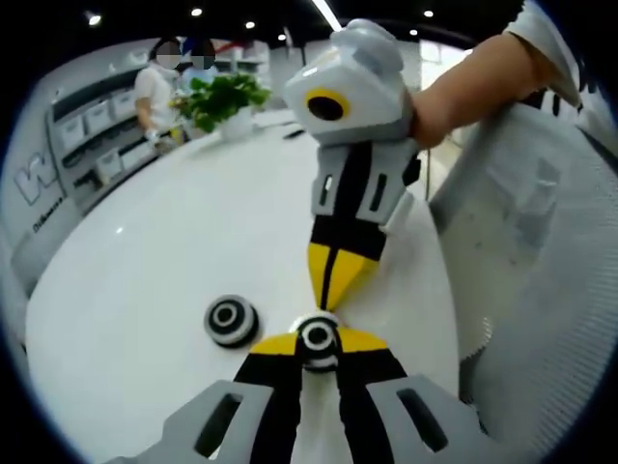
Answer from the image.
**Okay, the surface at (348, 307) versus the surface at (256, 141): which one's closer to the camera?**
the surface at (348, 307)

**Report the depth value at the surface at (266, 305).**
161 millimeters

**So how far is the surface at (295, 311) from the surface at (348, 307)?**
41 millimeters

